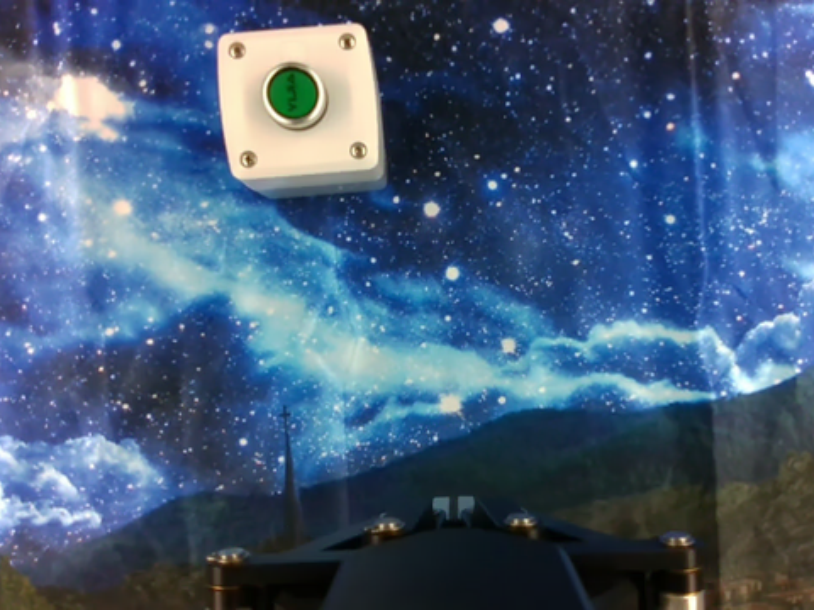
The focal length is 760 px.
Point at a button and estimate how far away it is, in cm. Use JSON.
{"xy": [295, 102], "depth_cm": 35.6}
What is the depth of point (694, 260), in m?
0.442
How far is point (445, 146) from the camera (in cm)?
43.9
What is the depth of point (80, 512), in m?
0.436
